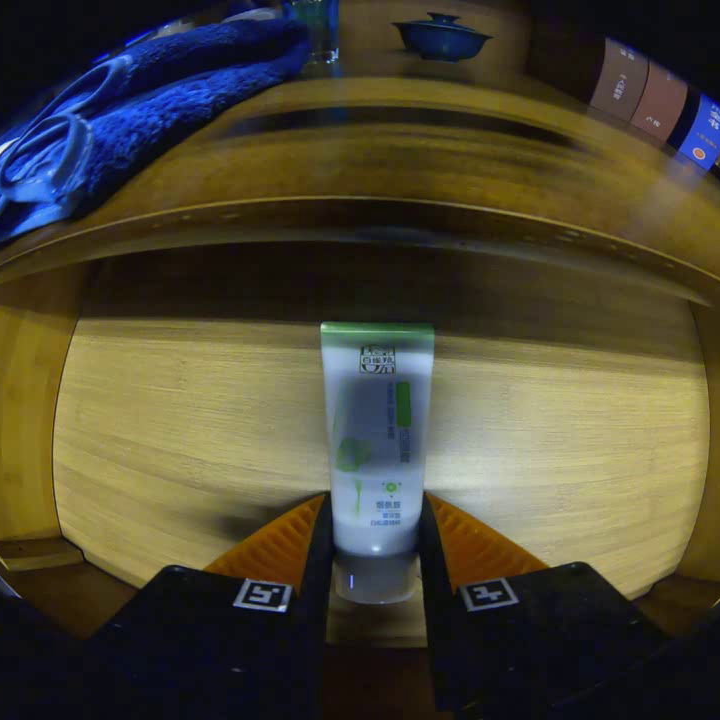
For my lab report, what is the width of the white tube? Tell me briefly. 3.5 centimeters wide.
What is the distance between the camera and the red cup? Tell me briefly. I don't see any red cup in this image.
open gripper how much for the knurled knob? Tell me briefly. I can't answer that: there isn't a knurled knob in the photo.
